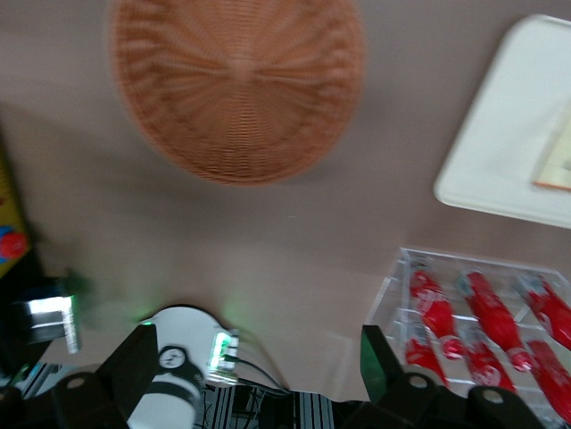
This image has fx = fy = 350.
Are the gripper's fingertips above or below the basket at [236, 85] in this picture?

Below.

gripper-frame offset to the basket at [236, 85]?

2.1 inches left, 7.0 inches up, 12.9 inches forward.

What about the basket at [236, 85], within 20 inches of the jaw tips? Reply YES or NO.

YES.

